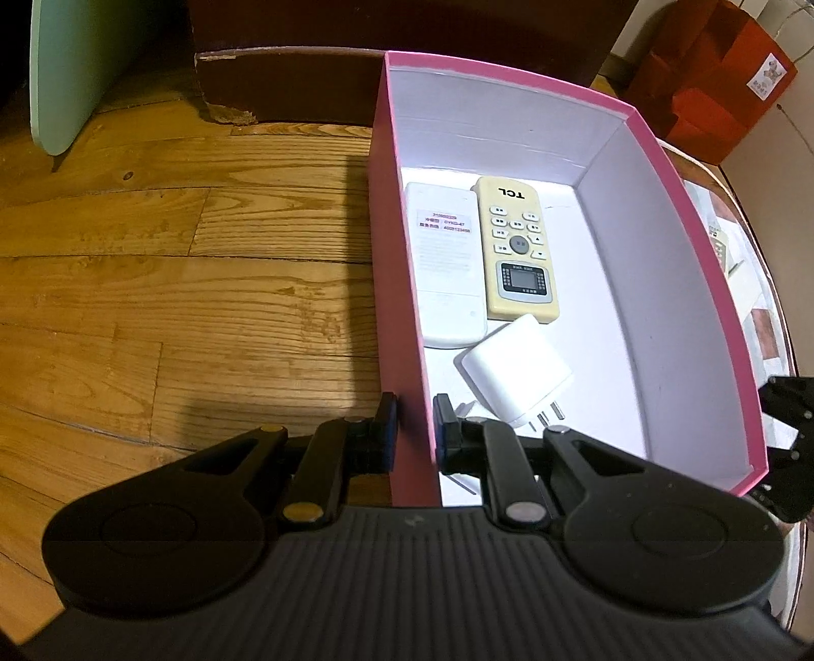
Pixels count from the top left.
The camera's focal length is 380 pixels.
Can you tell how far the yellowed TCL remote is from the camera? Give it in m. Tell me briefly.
The depth is 0.263 m.
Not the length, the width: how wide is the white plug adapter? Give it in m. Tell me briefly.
I'd put it at 0.055 m.
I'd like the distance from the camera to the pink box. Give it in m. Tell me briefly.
Estimated at 0.195 m.
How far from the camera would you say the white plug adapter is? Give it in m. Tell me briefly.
Roughly 0.213 m.
